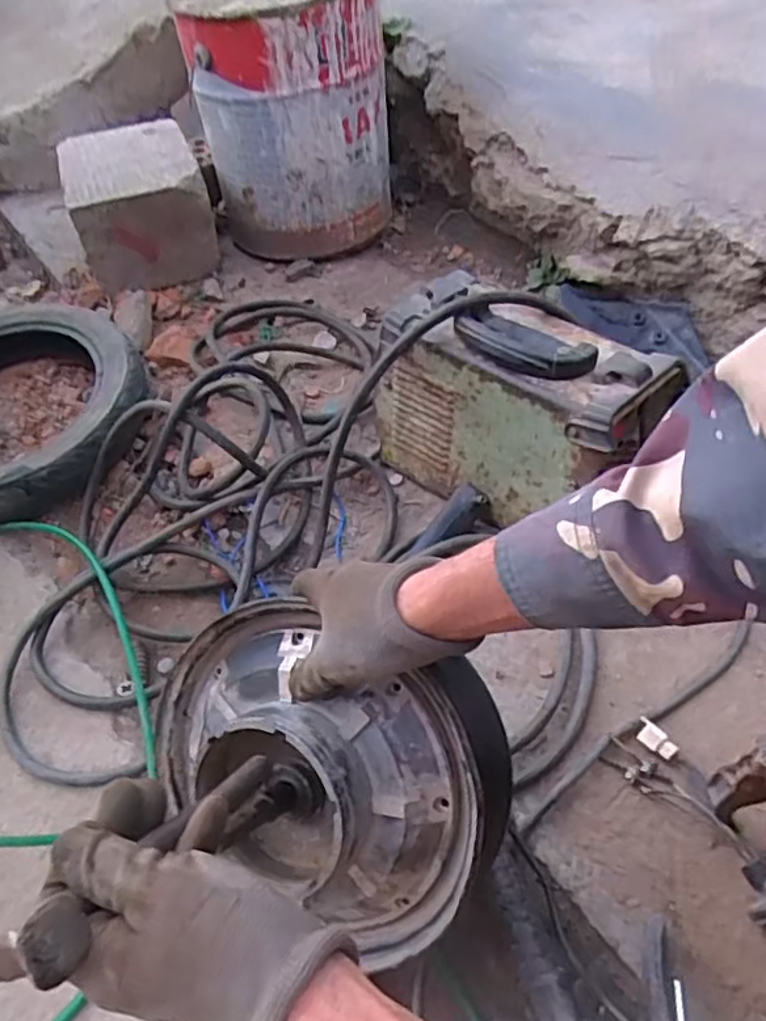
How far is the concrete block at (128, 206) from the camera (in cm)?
113.8
